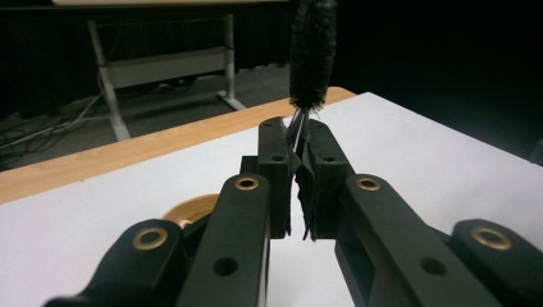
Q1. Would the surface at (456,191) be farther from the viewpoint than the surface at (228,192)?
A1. Yes.

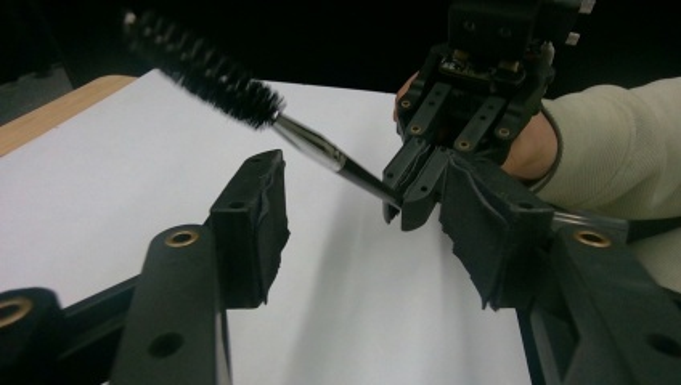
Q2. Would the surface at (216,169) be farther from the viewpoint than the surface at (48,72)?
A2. No.

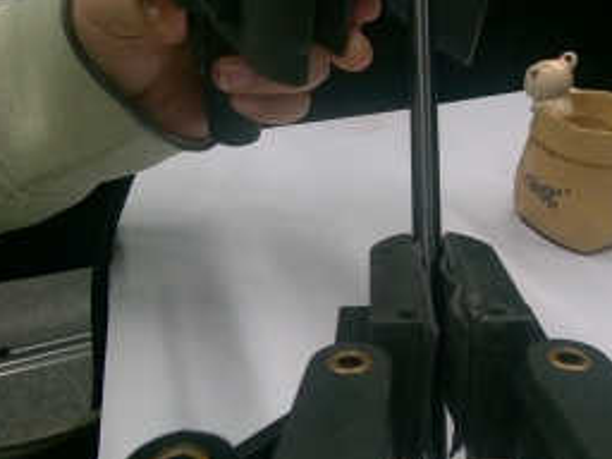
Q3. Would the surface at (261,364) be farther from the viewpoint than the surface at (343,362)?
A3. Yes.

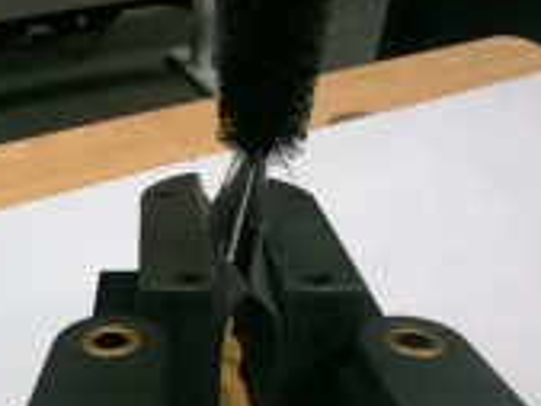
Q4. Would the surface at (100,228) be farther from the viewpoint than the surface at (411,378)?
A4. Yes.

